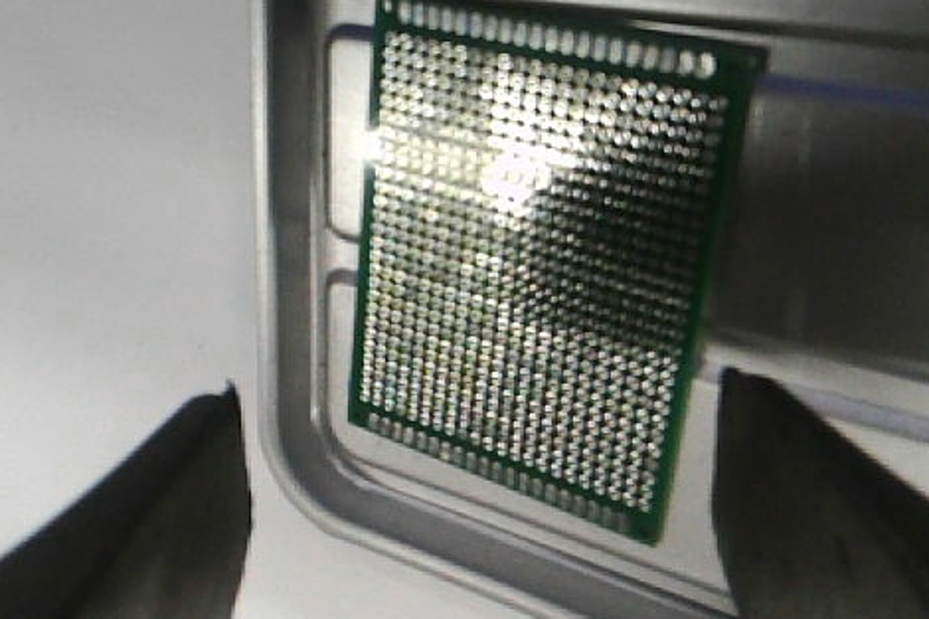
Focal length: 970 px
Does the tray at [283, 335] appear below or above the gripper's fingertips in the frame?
above
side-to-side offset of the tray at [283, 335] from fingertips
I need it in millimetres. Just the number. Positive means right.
-36
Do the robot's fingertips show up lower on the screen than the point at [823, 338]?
yes
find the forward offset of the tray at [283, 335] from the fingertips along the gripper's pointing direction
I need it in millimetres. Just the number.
62
